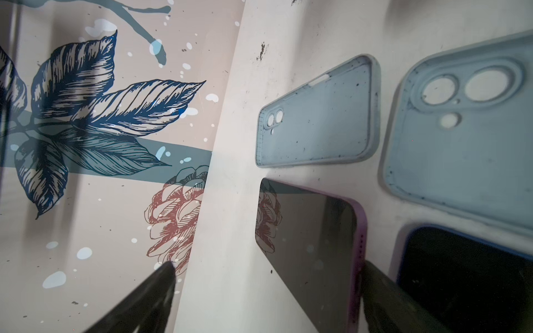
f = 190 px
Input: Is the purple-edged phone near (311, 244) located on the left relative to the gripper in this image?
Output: no
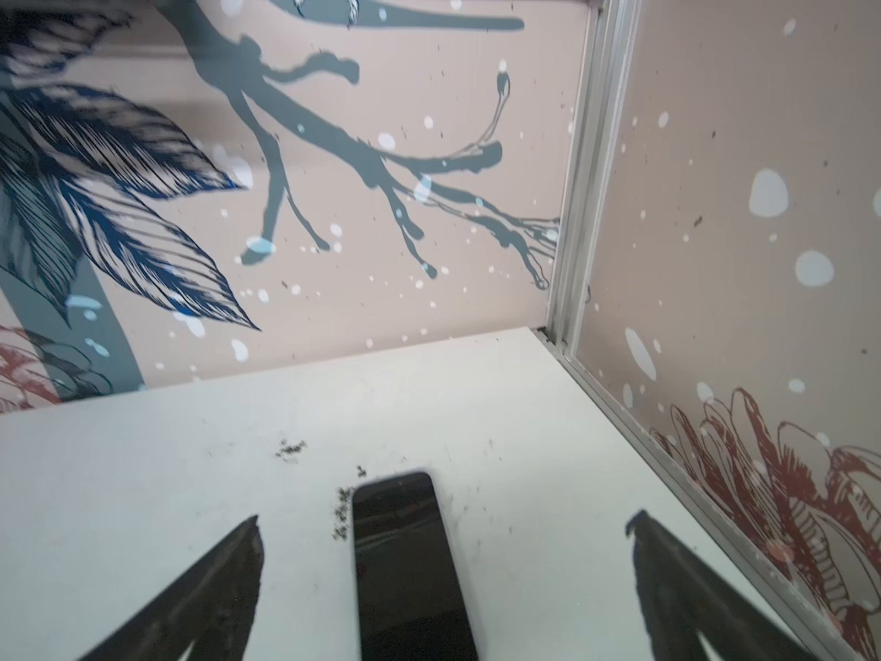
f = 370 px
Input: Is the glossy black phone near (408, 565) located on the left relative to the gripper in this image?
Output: yes
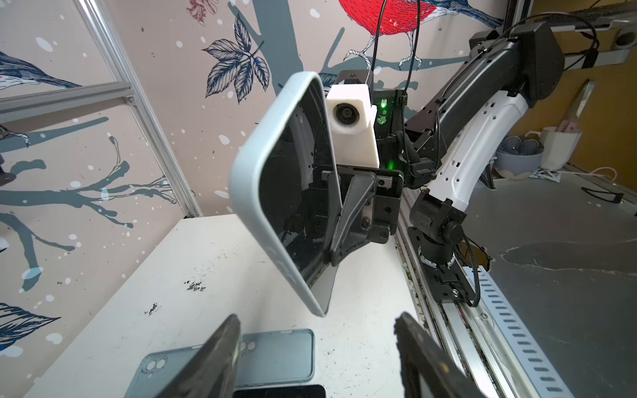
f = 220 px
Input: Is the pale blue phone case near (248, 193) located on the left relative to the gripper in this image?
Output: yes
